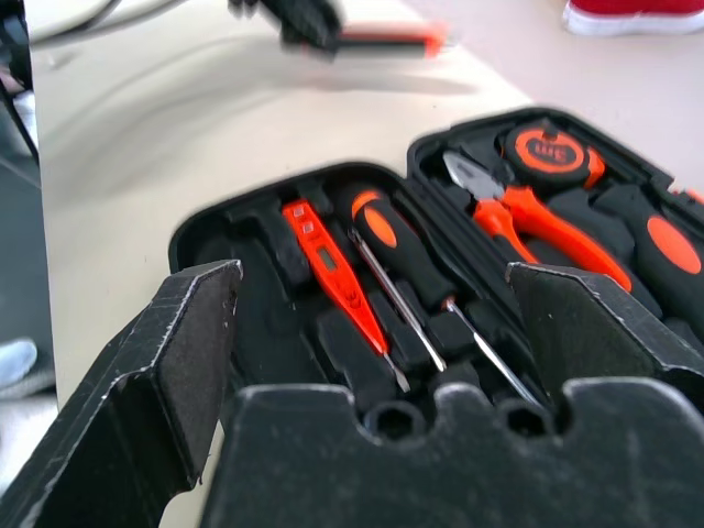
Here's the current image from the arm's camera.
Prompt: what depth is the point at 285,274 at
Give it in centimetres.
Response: 23.1

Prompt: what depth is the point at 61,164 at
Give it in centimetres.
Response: 31.1

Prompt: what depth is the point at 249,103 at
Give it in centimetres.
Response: 36.3

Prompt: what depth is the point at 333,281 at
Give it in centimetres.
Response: 22.3

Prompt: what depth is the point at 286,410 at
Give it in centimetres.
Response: 5.0

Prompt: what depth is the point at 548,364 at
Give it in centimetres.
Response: 8.7

